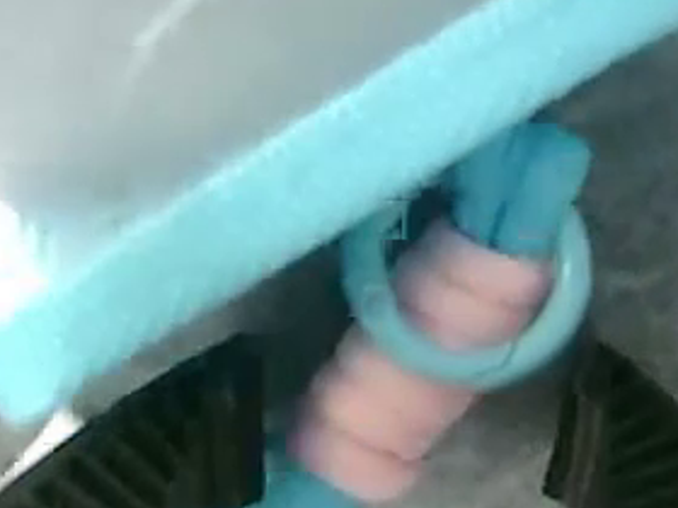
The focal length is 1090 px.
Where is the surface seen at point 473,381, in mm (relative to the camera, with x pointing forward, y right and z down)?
(125, 15, 15)

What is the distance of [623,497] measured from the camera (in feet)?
0.342

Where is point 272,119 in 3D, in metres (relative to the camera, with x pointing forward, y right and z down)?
(0.125, -0.008, -0.015)

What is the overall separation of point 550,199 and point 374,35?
2.7 cm

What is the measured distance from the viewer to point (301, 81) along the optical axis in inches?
4.87

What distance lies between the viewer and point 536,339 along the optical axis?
124mm

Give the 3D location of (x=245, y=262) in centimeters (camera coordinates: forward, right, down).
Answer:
(10.4, -0.9, 0.1)

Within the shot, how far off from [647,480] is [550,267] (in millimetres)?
27

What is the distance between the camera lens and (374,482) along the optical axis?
5.09 inches

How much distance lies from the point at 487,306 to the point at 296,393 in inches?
1.11

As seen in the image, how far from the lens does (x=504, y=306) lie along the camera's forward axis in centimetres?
12.2

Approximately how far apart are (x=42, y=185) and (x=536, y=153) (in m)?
0.057

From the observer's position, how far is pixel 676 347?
0.130m

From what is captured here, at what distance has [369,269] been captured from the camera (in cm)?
12.3

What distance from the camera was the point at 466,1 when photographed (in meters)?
0.120

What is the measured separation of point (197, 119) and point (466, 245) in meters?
0.034

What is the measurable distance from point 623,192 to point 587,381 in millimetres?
22

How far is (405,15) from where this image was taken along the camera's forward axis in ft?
0.398
